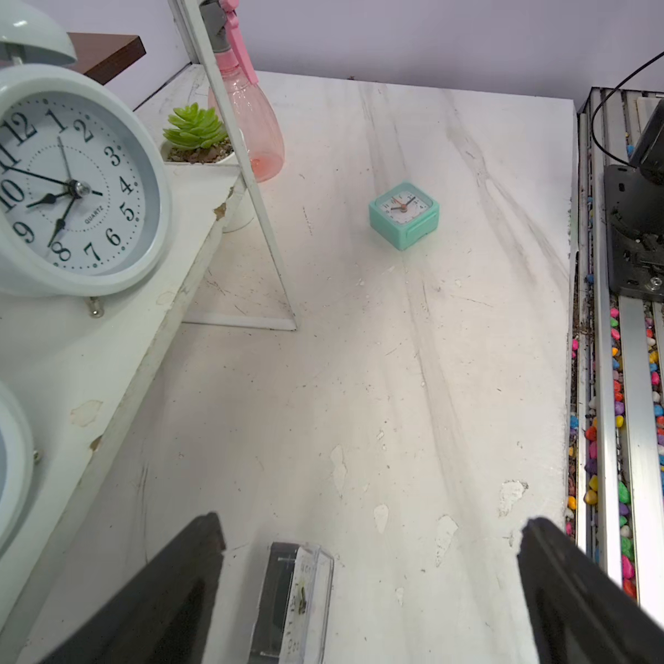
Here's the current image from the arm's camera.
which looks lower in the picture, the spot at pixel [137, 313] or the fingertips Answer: the fingertips
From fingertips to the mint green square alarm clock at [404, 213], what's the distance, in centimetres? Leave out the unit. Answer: 37.0
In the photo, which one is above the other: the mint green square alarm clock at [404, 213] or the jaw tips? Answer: the mint green square alarm clock at [404, 213]
